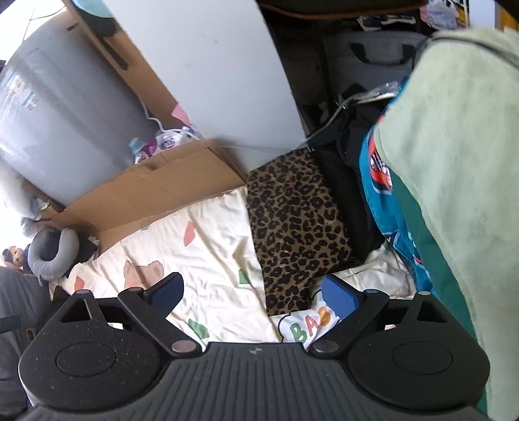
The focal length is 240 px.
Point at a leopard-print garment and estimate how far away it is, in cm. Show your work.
Location: (300, 235)
Opposite edges: (253, 238), (341, 222)
Span in the image = √((341 - 253)² + (238 - 222)²) = 89 px
Actual span ≈ 19.8 cm
Depth = focal length × actual span / span in the image = 240 × 19.8 / 89 = 53.4 cm
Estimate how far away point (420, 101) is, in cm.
19.4
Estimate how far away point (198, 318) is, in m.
0.547
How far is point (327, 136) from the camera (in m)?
0.585
